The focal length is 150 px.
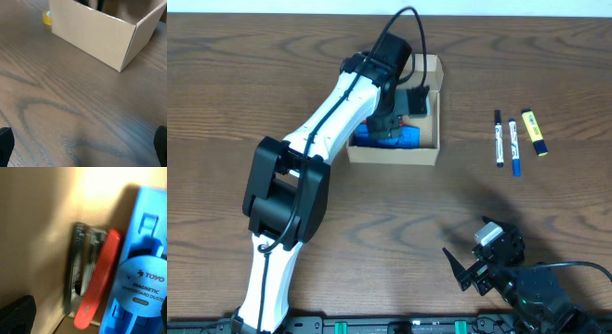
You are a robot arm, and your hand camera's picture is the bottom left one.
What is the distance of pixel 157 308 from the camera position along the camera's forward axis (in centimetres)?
10.2

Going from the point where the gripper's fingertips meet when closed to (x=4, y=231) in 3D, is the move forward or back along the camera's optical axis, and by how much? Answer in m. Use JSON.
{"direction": "back", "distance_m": 0.023}

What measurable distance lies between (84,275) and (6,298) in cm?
7.4

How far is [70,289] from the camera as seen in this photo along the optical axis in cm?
15.1

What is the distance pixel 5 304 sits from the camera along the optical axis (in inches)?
3.33

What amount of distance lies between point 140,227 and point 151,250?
19 mm

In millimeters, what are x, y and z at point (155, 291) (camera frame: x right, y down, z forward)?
(50, 28, 100)

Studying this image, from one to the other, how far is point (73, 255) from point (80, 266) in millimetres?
12

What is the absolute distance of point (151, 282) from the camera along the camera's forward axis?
9.9cm

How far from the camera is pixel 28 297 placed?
9.2 cm

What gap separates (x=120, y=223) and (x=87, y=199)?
0.037 metres

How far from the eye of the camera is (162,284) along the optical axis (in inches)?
3.82

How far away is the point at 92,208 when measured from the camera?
0.135 meters

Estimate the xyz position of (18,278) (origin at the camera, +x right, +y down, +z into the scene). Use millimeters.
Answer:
(-37, 16, 88)

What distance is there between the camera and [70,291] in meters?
0.152

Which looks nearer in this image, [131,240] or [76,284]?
[131,240]

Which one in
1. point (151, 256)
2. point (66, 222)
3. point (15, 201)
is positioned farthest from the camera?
point (66, 222)

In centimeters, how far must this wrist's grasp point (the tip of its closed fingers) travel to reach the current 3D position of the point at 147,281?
3.9

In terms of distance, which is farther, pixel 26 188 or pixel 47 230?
pixel 47 230

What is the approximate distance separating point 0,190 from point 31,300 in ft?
0.206

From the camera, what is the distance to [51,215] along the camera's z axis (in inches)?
4.01

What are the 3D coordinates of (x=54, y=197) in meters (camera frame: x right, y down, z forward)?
(-0.018, -0.034, 0.099)

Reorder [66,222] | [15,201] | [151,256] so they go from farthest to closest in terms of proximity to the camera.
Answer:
[66,222]
[151,256]
[15,201]

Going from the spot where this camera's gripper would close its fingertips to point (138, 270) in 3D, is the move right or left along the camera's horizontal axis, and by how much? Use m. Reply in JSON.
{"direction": "right", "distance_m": 0.030}

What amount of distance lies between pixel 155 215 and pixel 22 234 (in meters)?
0.086

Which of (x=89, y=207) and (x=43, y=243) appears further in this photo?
(x=89, y=207)

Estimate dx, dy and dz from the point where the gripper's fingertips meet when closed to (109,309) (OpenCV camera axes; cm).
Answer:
(1.4, 1.4, 2.6)
